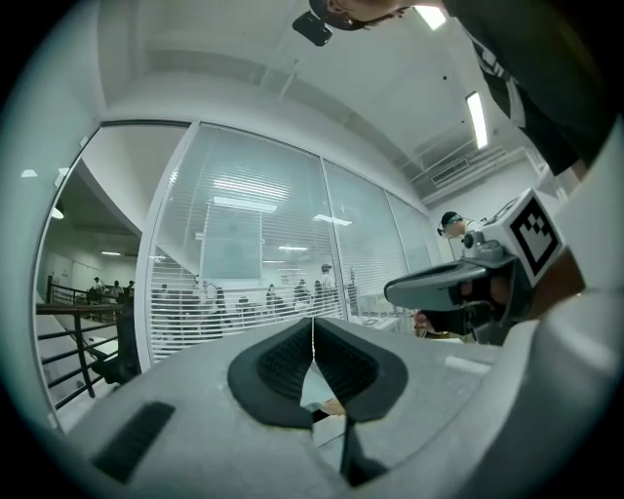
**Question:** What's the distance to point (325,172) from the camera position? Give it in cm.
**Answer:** I'd estimate 125.3 cm.

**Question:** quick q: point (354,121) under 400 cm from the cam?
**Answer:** yes

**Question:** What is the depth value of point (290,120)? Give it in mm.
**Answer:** I'd say 1248 mm.

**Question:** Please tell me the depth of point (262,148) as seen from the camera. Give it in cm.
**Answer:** I'd say 96.6 cm.

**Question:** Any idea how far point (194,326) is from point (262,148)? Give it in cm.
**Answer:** It comes to 120.3 cm.

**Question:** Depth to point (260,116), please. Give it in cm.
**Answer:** About 105.0 cm from the camera.

